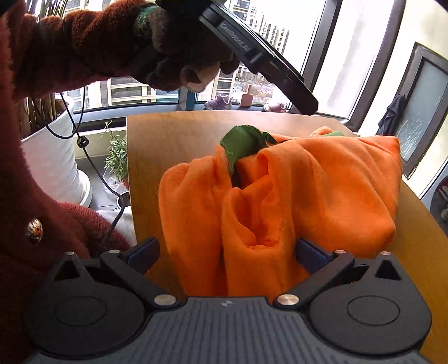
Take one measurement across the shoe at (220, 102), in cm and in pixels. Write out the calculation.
Actual size ≈ 13.3 cm
Opposite edges: (205, 102), (231, 102)
Size in pixels = 231 − 205 = 26 px
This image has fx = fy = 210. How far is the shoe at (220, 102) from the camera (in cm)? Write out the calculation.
Distance from the camera = focal length × actual size ÷ size in pixels = 210 × 13.3 ÷ 26 = 107.4 cm
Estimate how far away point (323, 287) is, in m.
0.063
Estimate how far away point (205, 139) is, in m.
0.321
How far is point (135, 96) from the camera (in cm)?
98.7
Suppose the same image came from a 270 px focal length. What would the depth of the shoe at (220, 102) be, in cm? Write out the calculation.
Distance from the camera = focal length × actual size ÷ size in pixels = 270 × 13.3 ÷ 26 = 138.1 cm
